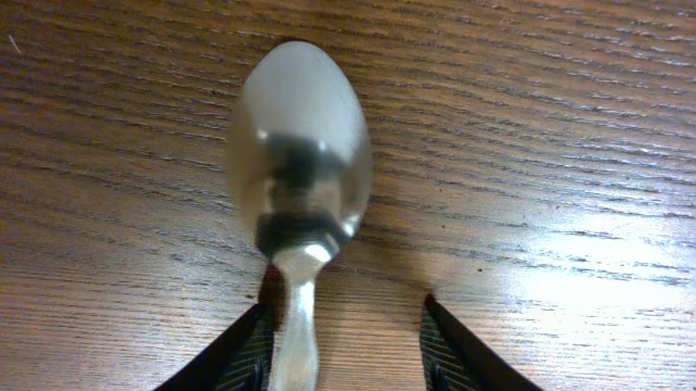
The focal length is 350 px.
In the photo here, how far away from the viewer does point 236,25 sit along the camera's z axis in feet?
0.216

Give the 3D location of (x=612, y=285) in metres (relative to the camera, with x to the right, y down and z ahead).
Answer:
(0.068, 0.023, 0.091)

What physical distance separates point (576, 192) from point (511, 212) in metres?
0.015

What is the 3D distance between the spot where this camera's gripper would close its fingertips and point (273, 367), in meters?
0.027

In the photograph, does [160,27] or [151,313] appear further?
[151,313]

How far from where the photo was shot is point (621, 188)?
0.079 meters

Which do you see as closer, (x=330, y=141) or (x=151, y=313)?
(x=330, y=141)

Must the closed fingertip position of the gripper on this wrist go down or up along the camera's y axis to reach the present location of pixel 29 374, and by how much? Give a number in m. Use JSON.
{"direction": "down", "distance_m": 0.022}

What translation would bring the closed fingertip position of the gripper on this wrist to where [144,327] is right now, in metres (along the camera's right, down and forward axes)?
(-0.057, 0.004, 0.004)

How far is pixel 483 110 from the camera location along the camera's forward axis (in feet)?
0.236

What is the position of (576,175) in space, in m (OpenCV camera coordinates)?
(0.050, -0.005, 0.078)

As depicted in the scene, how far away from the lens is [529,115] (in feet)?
0.237

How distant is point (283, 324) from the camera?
3.84 inches

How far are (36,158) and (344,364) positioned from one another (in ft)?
0.308

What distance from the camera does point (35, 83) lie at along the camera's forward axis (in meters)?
0.071

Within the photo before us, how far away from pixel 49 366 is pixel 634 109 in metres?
0.169

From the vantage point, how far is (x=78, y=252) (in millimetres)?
89

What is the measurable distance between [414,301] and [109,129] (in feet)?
0.272

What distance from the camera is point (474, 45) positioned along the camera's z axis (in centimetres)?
6.7

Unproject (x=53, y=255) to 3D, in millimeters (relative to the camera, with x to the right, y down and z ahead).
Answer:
(-75, 15, 89)

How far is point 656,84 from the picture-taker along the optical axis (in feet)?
0.227

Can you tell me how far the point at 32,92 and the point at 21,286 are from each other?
2.18 inches

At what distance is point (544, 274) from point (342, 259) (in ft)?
0.170

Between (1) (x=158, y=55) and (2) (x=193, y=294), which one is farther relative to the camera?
(2) (x=193, y=294)

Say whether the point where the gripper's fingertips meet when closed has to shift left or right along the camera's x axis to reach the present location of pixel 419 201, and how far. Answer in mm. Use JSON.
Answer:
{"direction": "right", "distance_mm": 17}
